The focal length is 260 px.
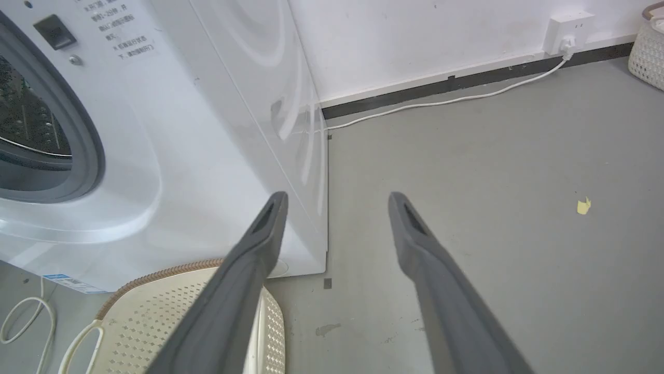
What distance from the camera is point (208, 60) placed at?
216 mm

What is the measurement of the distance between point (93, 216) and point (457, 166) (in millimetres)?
700

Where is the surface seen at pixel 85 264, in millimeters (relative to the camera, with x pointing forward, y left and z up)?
(453, 454, -151)

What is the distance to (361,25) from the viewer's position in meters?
0.634

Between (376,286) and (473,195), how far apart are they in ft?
0.933

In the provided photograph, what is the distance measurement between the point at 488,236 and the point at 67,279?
34.35 inches

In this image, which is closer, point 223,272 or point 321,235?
point 223,272

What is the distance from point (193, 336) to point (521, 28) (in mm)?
901

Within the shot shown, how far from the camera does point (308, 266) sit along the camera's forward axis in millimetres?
456

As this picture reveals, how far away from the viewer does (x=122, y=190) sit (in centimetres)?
32.7

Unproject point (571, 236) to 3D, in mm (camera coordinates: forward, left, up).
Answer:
(437, -432, -95)

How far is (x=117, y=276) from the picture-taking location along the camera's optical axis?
490mm

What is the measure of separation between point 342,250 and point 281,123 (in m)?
0.293

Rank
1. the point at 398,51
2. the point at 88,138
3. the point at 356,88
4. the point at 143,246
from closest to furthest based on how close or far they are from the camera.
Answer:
the point at 88,138 → the point at 143,246 → the point at 398,51 → the point at 356,88

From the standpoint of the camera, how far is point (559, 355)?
1.112 ft

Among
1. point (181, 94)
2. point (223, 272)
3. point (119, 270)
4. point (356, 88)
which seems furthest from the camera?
point (356, 88)

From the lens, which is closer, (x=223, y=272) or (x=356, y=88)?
(x=223, y=272)

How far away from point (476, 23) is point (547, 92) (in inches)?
10.73

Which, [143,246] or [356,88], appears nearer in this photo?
[143,246]

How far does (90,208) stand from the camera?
356 mm

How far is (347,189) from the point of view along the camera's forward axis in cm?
63.5

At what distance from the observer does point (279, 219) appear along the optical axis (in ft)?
0.311

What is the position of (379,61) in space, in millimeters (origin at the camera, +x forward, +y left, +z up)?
(700, -136, 336)
